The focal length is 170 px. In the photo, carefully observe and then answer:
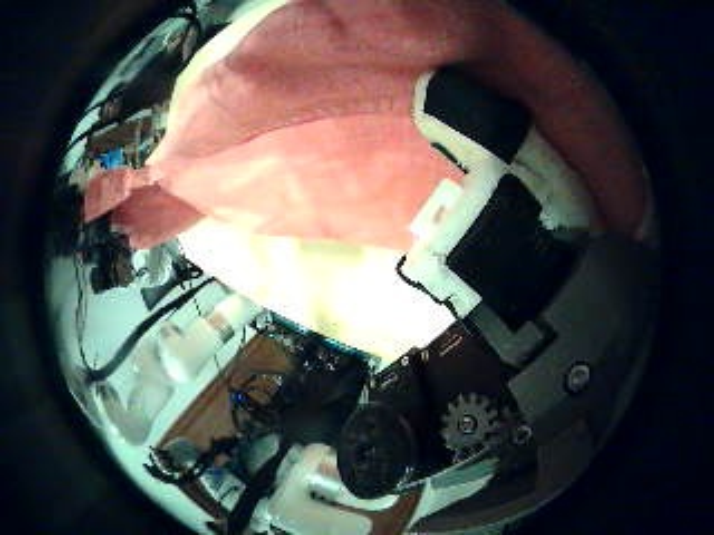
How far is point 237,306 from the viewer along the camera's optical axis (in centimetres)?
39.4

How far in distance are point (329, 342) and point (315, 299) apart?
0.20m

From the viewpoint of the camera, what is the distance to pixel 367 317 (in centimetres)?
27.2

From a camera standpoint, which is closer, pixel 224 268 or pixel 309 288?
pixel 309 288

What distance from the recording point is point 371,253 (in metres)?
0.22

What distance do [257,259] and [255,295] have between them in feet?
0.39

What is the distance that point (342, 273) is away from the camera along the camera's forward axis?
24.8 cm

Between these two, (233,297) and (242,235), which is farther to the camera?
(233,297)

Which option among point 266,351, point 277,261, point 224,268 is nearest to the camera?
point 277,261

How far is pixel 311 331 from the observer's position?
45.6 centimetres

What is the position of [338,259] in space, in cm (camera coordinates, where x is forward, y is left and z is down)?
(23.9, 1.9, -0.4)

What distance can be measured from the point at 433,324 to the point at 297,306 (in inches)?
9.93

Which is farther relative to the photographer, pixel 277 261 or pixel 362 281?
pixel 277 261

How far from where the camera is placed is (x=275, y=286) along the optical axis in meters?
0.32

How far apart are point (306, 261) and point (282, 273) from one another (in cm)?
6.9

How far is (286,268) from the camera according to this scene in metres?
0.29

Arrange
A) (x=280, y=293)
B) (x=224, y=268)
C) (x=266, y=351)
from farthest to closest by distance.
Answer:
(x=266, y=351), (x=224, y=268), (x=280, y=293)

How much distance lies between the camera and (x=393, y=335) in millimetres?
270

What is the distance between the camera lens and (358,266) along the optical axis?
0.764 ft

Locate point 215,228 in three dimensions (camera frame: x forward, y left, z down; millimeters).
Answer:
(323, 319, -81)

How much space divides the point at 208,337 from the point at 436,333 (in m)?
0.48

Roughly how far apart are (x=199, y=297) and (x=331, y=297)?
2452 mm

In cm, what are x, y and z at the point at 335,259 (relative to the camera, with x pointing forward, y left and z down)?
(24.1, 2.2, -0.4)
